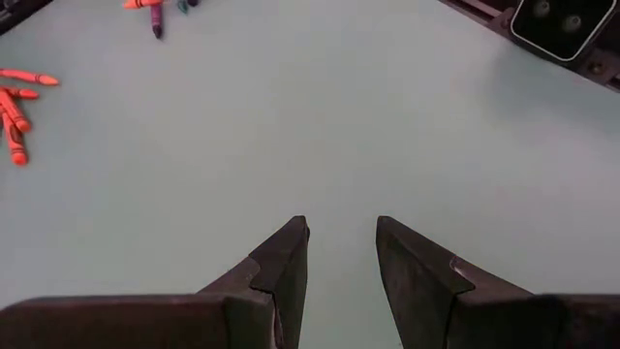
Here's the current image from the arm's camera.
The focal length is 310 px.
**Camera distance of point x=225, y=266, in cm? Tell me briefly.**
Somewhere near 19.0 cm.

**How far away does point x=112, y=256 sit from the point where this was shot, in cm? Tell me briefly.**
I'd say 21.1 cm.

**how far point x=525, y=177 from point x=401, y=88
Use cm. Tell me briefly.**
~9.4 cm

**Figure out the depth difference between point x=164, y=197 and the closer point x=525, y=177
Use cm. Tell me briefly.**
5.2 cm behind.

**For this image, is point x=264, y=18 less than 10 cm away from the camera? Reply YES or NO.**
NO.

